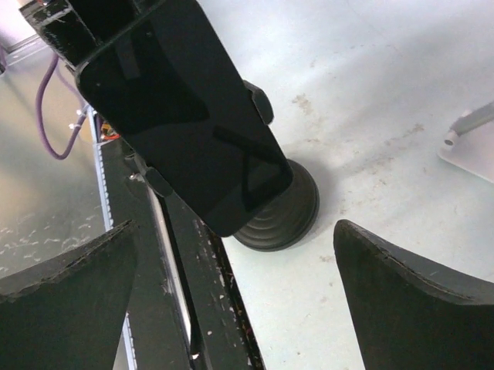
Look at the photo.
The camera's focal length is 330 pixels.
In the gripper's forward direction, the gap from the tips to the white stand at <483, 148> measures 17.3 cm.
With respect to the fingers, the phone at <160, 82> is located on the left.
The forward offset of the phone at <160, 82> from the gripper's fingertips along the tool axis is 6.5 cm.
